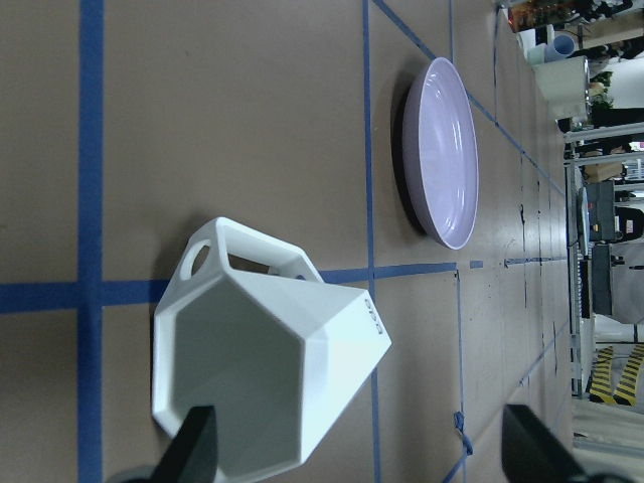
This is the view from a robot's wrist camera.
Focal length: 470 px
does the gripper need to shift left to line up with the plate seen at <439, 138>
No
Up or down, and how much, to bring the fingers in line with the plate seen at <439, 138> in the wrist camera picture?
Up: 13.6 cm
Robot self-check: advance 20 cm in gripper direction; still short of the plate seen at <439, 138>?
Yes
